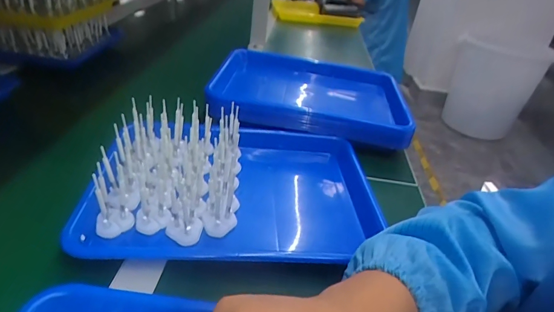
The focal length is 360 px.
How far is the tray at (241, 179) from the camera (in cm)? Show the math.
Edge pixels: (65, 223), (384, 227)
True size ≈ 39.7 cm
Size in the image = sqrt((384 - 65)^2 + (227 - 223)^2) = 319 px
Depth = focal length * true size / size in the image = 360 * 39.7 / 319 = 44.8 cm
